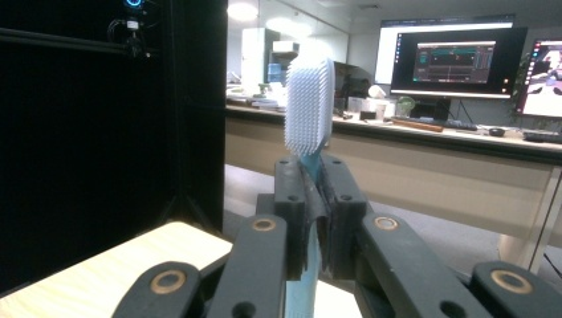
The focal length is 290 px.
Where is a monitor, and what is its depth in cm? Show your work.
Position in the image: (540, 104)
Endpoints: (538, 40), (538, 115)
Span in the image = 115 - 40 = 75 px
Physical span ≈ 34.9 cm
Depth = focal length × physical span / span in the image = 290 × 34.9 / 75 = 134.9 cm
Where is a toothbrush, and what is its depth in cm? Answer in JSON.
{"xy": [310, 76], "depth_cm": 9.0}
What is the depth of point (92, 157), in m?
1.170
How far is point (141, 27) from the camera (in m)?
1.227
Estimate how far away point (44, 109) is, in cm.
100.8
